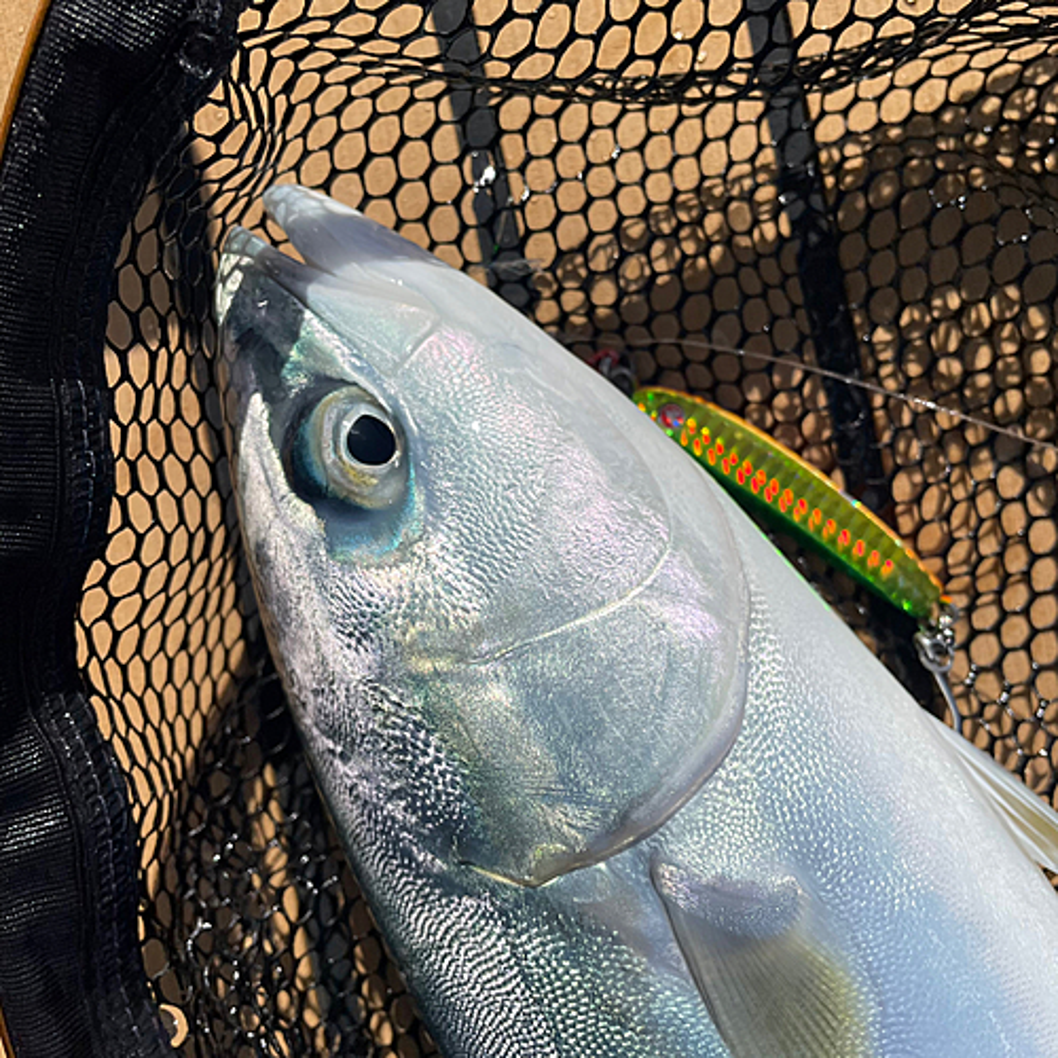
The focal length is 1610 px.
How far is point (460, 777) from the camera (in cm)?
27.6
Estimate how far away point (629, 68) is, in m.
0.344
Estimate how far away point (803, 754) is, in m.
0.281
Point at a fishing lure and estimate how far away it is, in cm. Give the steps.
Position in the image: (811, 515)
Opposite edges: (646, 388), (959, 714)
Apparent size = √((959 - 646)² + (714 - 388)²) = 452 px
True size ≈ 10.3 cm
Distance from the camera = focal length × true size / apparent size = 1610 × 10.3 / 452 = 36.7 cm
